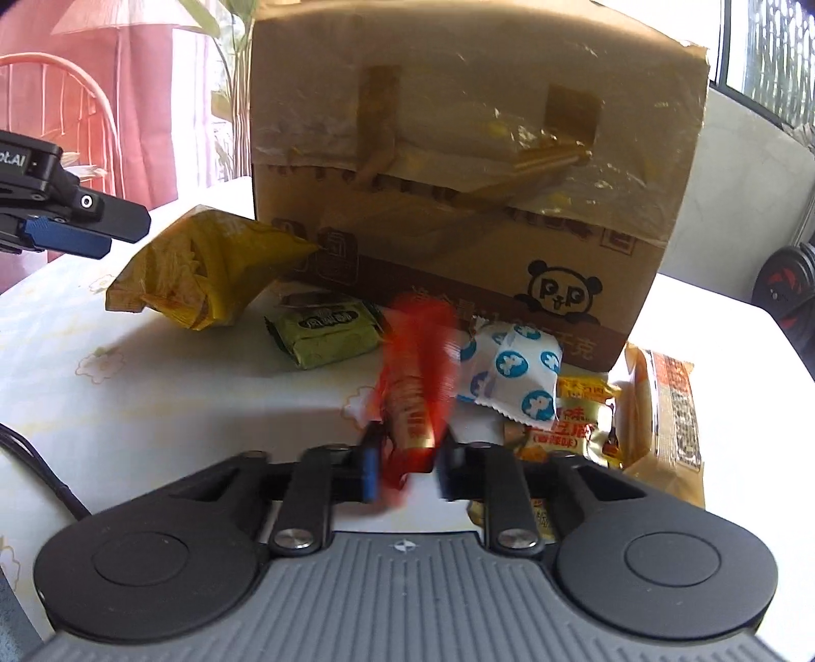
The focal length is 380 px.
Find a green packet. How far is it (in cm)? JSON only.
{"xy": [318, 336], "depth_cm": 21.6}
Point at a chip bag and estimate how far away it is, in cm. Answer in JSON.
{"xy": [213, 260], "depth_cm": 19.0}
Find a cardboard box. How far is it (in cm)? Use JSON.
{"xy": [496, 157], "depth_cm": 18.3}
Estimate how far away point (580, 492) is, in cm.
6.8
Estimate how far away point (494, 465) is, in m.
0.085
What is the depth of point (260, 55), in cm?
19.7
